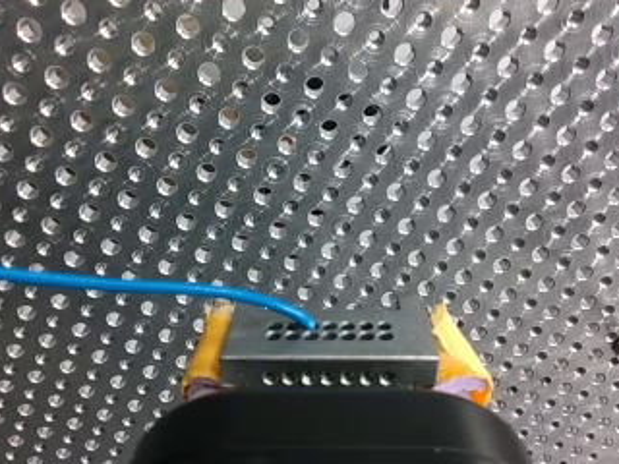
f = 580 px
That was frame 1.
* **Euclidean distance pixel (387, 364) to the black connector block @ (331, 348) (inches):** 0.4
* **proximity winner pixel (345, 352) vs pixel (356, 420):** pixel (356, 420)
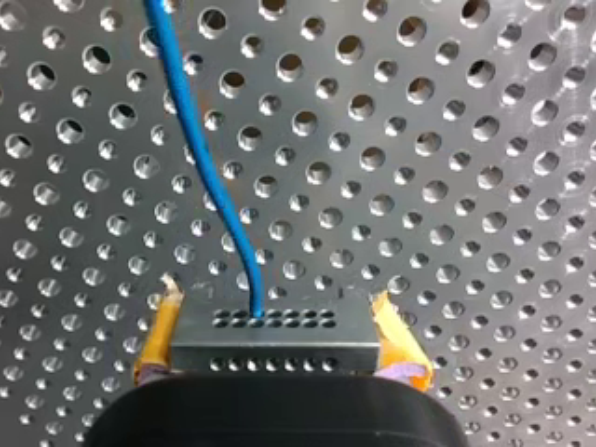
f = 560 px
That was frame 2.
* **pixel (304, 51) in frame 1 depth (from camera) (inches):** 9.6
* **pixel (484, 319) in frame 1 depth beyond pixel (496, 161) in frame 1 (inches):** 1.8
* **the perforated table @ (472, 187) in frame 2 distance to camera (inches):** 8.5
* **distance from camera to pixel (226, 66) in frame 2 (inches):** 7.3
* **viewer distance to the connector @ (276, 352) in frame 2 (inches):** 4.3
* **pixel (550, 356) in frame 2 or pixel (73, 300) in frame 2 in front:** pixel (73, 300) in frame 2
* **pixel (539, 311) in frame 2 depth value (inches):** 9.9
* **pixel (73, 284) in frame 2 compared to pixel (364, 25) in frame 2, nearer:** pixel (364, 25) in frame 2
